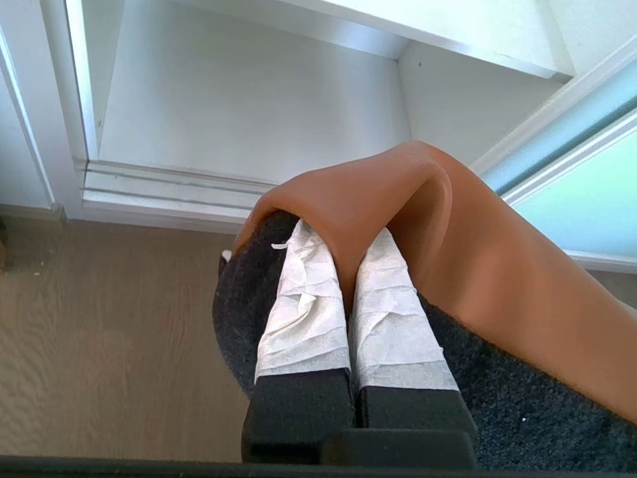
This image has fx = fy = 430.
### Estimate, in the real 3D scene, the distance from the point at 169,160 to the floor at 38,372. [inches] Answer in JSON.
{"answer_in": 17.8}

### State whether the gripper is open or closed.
The gripper is closed on the brown material.

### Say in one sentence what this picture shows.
A gripper with white-wrapped fingers is holding a brown, leather-like item with a dark fuzzy side, in front of an empty white cabinet.

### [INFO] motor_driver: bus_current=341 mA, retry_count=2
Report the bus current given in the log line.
The bus current is 341 mA.

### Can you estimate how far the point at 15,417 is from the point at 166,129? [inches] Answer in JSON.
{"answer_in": 23.2}

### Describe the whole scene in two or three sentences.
Two gripper fingers wrapped in white tape reach up from the bottom of the view and hold a smooth brown piece of material, with dark fuzzy fabric beneath it. Behind it is an open white cabinet or wardrobe with a shelf and nothing visible inside. The floor is brown with a wood-like look, and there is a pale blue-green panel with a white frame on the right.

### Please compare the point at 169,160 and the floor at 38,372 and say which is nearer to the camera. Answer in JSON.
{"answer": "floor at 38,372"}

